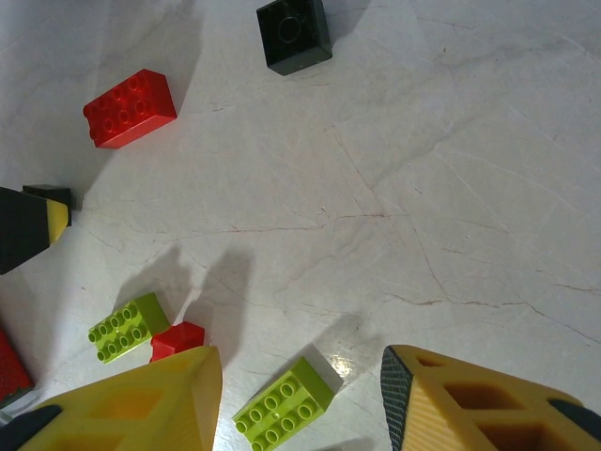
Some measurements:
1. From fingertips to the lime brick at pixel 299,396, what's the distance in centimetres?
roughly 14.5 cm
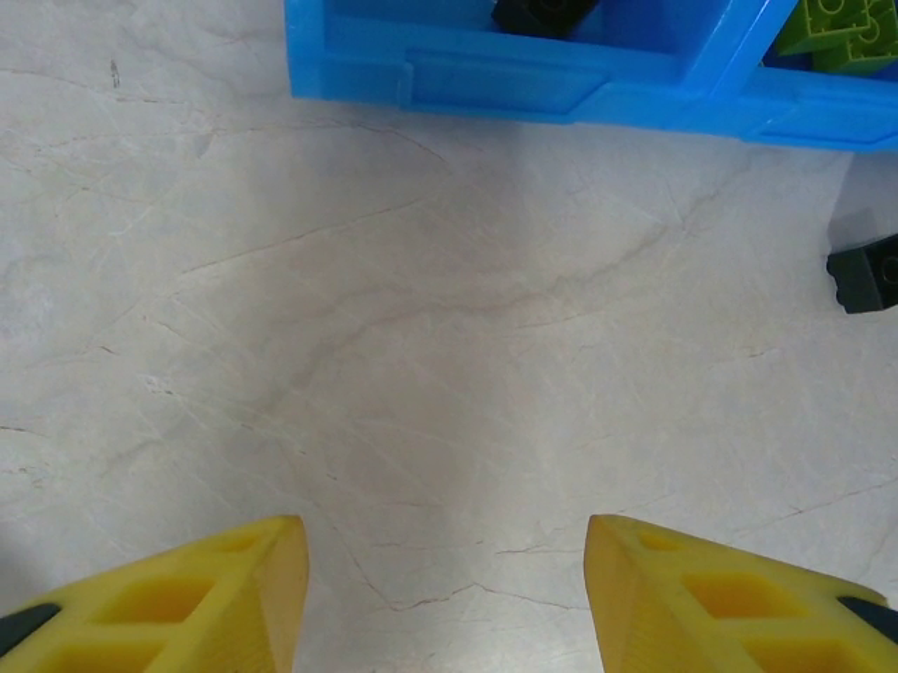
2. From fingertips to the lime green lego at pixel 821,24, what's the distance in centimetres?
roughly 29.5 cm
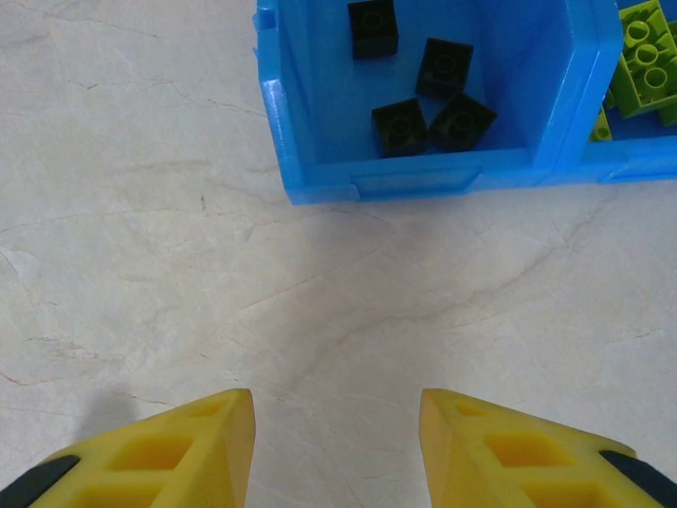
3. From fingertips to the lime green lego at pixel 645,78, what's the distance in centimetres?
roughly 28.8 cm
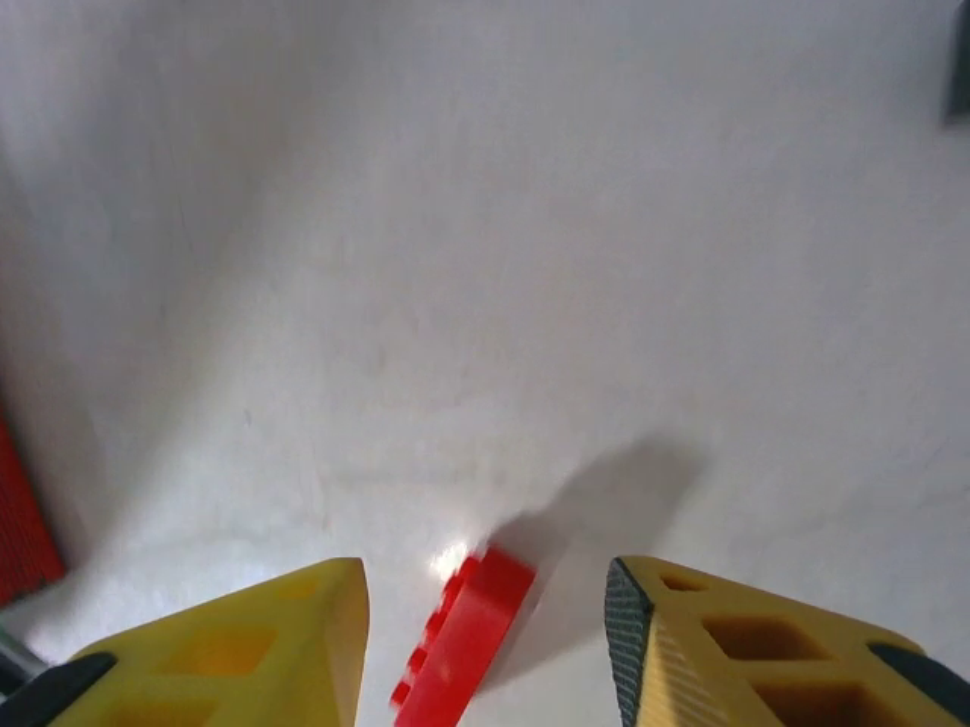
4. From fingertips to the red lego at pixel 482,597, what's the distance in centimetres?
roughly 10.3 cm
